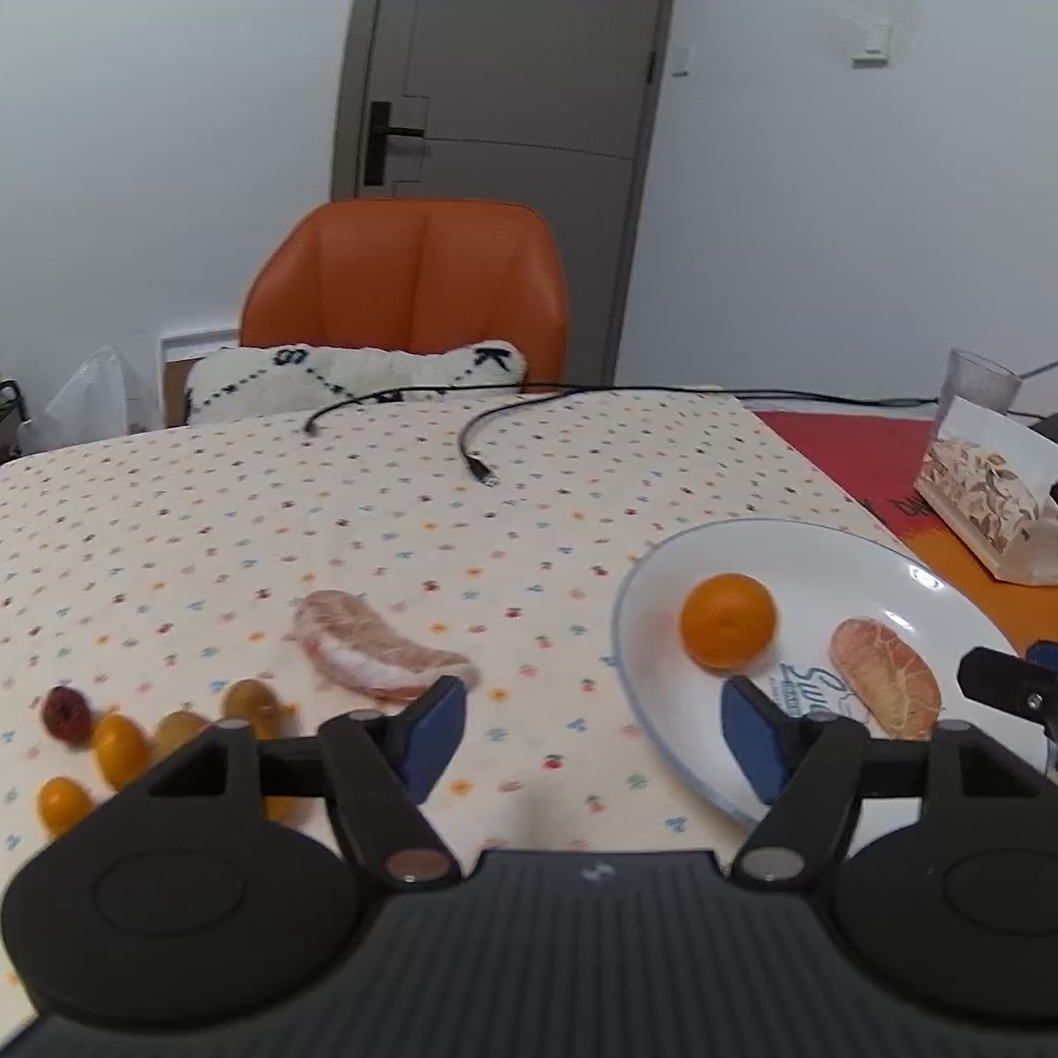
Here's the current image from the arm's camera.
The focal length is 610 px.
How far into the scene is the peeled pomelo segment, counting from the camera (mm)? about 252 millimetres
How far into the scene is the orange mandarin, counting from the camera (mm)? about 250 millimetres
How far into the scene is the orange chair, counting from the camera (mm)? about 786 millimetres
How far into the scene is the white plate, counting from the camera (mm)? about 308 millimetres
